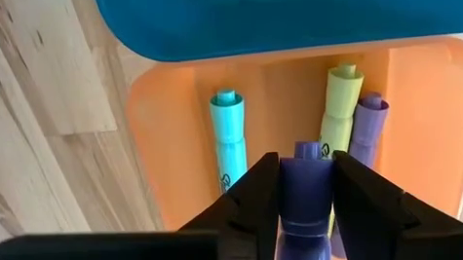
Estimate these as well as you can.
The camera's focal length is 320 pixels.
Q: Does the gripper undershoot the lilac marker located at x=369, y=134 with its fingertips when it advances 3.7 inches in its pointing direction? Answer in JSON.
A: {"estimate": false}
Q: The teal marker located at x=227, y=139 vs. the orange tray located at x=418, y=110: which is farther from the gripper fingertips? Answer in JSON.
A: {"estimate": "orange tray"}
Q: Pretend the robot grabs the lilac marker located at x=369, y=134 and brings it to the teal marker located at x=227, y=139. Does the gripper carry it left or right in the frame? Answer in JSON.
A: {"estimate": "left"}
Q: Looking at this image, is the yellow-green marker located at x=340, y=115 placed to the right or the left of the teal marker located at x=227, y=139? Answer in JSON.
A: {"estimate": "right"}
